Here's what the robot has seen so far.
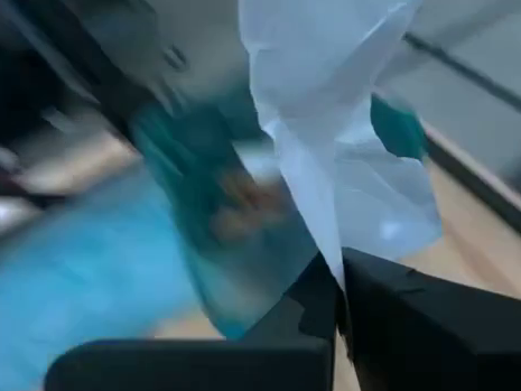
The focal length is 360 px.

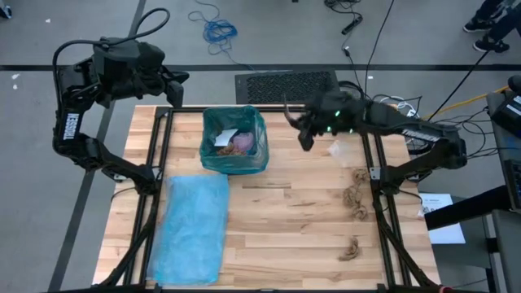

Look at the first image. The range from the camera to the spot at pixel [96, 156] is 2.6 feet.
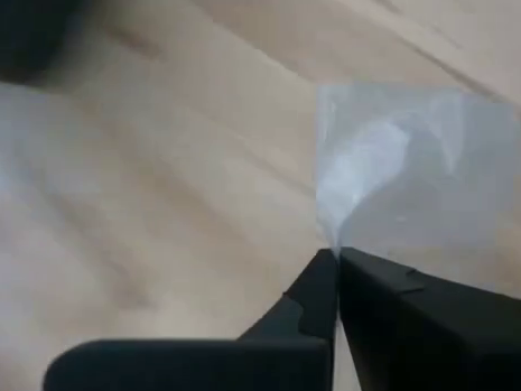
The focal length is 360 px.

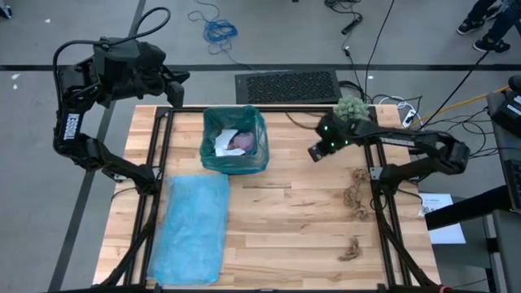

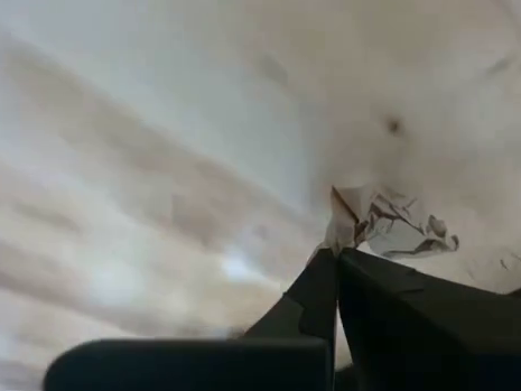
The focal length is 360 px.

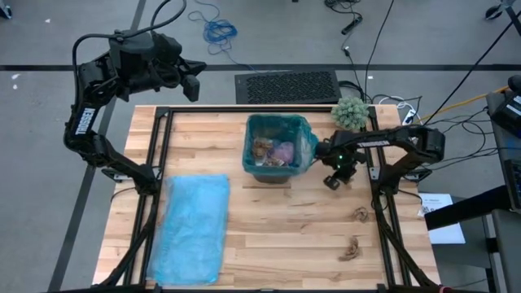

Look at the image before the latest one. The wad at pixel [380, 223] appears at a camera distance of 0.4 feet.
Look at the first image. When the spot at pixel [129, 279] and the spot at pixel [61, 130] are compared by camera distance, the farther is the spot at pixel [61, 130].
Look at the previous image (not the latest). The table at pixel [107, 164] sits 0.4 feet from the camera.
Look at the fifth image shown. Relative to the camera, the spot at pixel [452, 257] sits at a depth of 0.5 feet.
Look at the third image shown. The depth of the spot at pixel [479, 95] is 0.5 feet.
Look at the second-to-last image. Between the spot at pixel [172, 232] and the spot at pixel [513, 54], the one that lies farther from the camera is the spot at pixel [172, 232].
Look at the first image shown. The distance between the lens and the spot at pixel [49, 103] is 8.0 feet.
